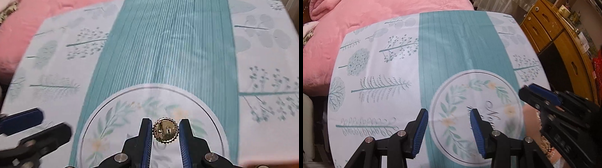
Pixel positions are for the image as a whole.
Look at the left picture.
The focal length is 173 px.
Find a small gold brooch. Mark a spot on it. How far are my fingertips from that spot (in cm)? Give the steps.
Where the fingertips would meet: at (165, 130), depth ~ 12.9 cm
Small gold brooch: at (165, 130), depth ~ 12.0 cm
Ahead = object depth - fingertip depth = 12.0 - 12.9 = -0.9 cm
Right of the fingertips ~ 0.0 cm
Down from the fingertips ~ -0.3 cm
Distance = sqrt(ahead**2 + right**2 + down**2) = sqrt((-0.9)**2 + 0.0**2 + (-0.3)**2) = 0.9 cm
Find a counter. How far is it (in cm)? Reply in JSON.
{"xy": [269, 47], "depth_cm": 24.0}
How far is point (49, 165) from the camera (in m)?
0.209
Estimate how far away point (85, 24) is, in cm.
34.8
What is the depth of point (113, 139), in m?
0.217
